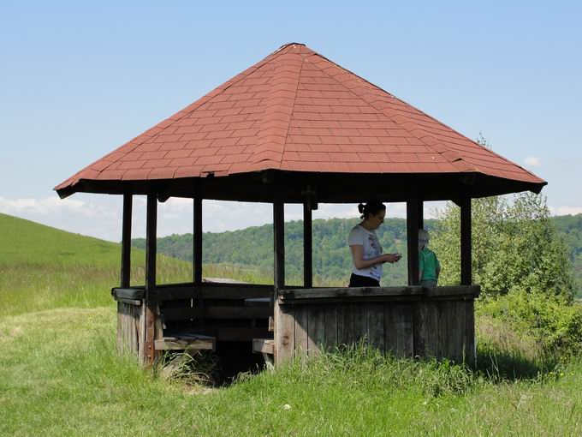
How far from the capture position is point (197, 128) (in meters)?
10.3

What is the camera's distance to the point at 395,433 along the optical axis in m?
7.23

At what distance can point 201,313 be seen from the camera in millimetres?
11406

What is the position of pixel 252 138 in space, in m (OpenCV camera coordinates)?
(-0.42, -0.88, 9.45)

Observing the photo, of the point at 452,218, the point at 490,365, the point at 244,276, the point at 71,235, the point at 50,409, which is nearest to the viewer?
the point at 50,409

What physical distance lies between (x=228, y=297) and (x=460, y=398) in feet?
13.7

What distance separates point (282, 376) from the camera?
28.6ft

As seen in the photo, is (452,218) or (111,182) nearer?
(111,182)

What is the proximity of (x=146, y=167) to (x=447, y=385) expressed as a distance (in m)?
4.03

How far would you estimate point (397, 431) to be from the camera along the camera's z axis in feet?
23.8

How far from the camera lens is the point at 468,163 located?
30.3 ft

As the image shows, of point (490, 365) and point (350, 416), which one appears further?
point (490, 365)

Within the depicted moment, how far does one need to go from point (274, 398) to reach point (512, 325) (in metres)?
7.72

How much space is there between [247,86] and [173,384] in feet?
12.8

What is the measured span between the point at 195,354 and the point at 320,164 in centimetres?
278

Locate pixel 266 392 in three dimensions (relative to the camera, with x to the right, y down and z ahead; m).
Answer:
(-0.24, 1.70, 8.40)

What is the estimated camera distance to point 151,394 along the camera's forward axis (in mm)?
8773

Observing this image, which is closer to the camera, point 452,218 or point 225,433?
point 225,433

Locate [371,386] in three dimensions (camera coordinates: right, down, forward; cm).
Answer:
(80, 167, 852)

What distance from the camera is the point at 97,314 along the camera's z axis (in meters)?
17.3

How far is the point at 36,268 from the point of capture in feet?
105

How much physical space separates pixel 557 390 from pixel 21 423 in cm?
545

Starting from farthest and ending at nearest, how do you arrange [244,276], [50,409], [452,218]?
[452,218] → [244,276] → [50,409]
